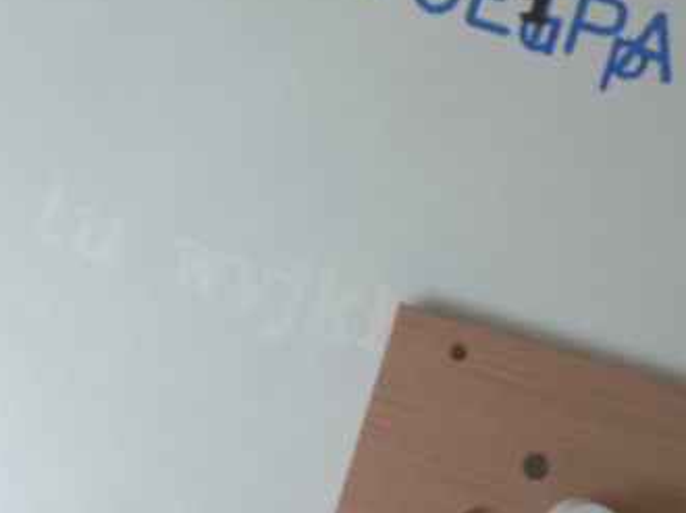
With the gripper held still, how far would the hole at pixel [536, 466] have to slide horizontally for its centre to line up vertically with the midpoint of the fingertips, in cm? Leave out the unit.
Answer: 5.3
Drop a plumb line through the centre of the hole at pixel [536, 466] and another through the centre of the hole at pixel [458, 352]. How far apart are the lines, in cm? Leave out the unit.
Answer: 4.4
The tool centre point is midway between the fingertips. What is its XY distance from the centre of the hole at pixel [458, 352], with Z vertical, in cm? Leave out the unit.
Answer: 4.0
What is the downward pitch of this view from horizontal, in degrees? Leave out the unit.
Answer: 83
